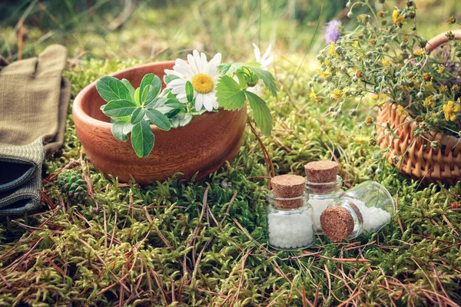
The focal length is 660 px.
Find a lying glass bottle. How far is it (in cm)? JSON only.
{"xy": [358, 212], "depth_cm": 38.0}
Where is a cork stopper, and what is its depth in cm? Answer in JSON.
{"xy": [336, 222], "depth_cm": 37.6}
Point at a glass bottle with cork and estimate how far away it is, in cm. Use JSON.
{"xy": [289, 214], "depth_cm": 38.2}
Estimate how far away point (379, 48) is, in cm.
41.5
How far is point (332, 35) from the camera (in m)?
0.444
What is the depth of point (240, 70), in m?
0.394
